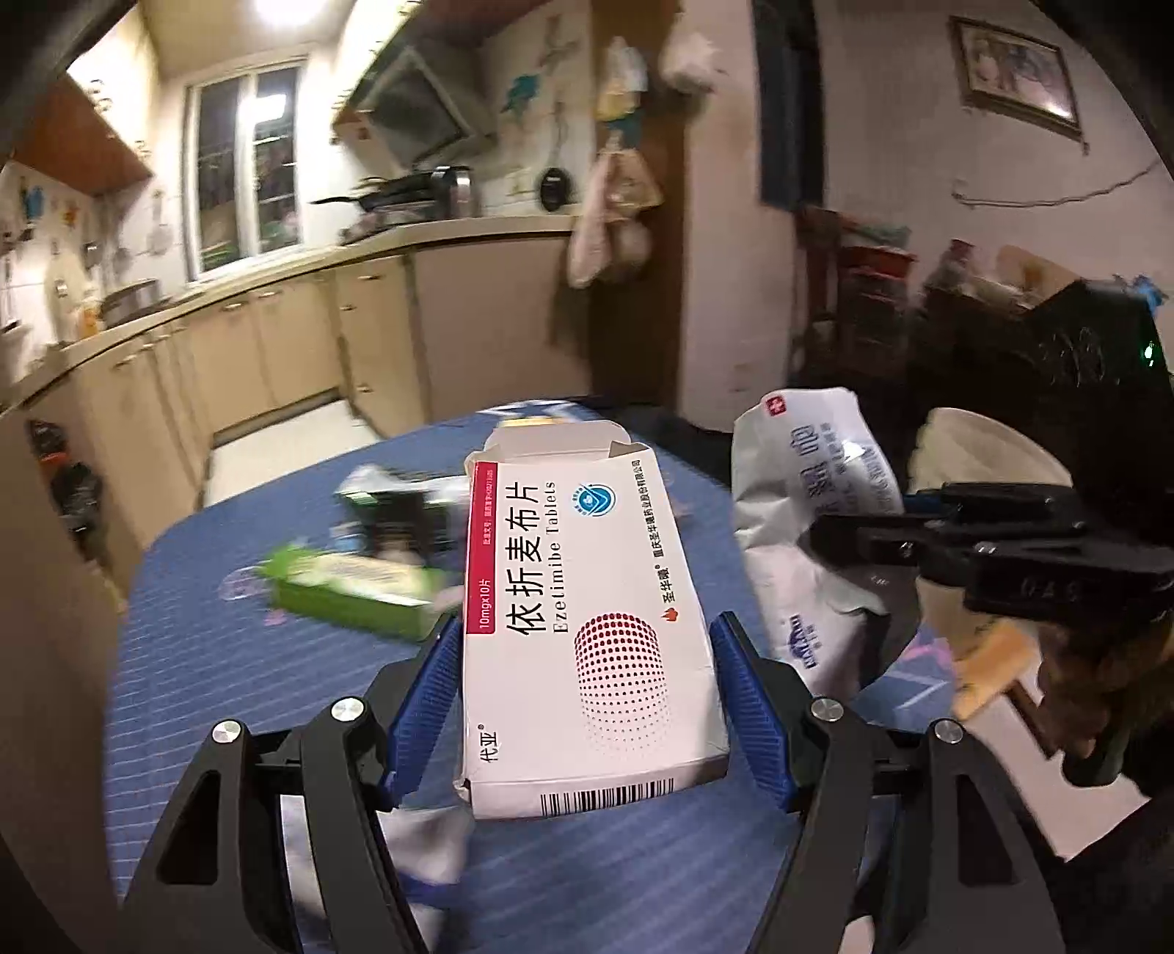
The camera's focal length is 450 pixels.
1. In the camera view, which way is the green box @ (353, 595) from the white tablet box @ (580, 610): left or right?
[a] right
[b] left
[b] left
2. For grasp planning: is the width of the white tablet box @ (580, 610) more than 4 inches?
[a] Yes
[b] No
[b] No
3. In camera depth, does carrying the white tablet box @ (580, 610) to the green box @ (353, 595) take it farther from the lens or closer to the lens?
[a] farther
[b] closer
[a] farther
